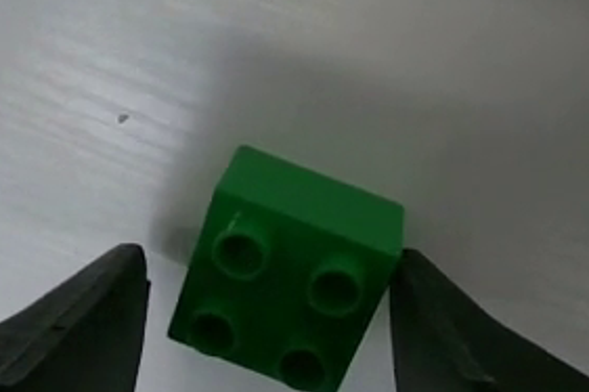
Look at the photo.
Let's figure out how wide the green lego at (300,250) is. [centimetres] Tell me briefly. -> Just about 3.0 cm.
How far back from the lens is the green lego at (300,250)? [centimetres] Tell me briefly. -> Roughly 13.0 cm from the viewpoint.
